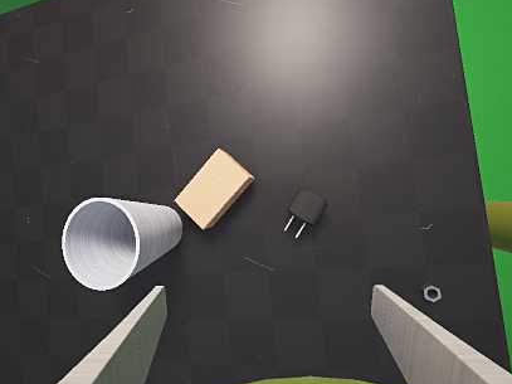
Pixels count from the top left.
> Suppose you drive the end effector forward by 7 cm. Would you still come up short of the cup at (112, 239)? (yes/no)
Yes.
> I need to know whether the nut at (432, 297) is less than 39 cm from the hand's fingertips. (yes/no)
Yes.
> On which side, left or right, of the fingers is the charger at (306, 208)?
Right.
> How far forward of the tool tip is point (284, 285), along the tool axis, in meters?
0.131 m.
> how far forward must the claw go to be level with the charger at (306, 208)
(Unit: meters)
0.123 m.
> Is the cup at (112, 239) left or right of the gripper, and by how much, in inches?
Left: 5.8 in.
